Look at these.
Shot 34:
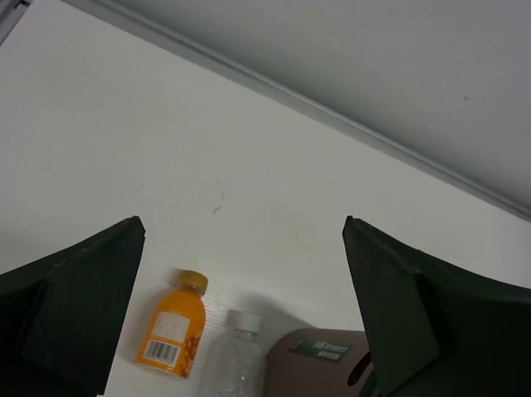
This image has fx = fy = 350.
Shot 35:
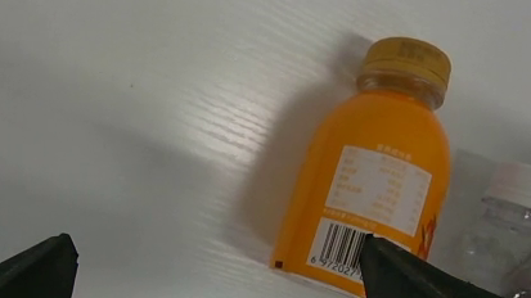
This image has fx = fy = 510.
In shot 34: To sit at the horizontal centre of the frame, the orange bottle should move right.
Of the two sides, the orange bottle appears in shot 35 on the right.
